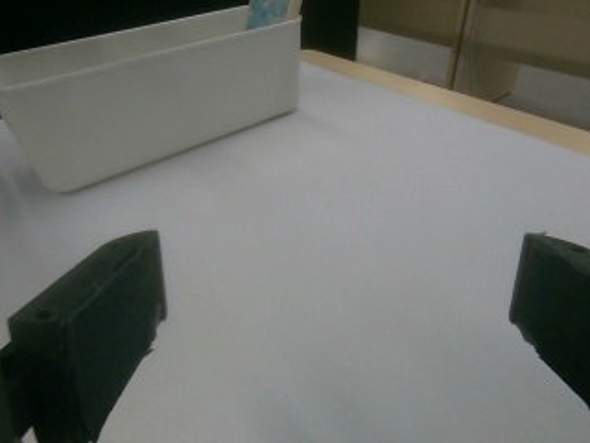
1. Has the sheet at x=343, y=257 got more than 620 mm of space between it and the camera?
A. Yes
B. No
B. No
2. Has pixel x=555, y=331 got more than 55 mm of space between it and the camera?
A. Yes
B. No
A. Yes
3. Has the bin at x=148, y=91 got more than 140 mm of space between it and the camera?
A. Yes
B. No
A. Yes
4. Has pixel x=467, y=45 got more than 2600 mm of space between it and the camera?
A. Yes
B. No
B. No
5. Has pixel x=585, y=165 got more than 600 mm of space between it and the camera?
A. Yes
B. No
B. No
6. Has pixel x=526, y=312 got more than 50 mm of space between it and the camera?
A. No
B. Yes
B. Yes
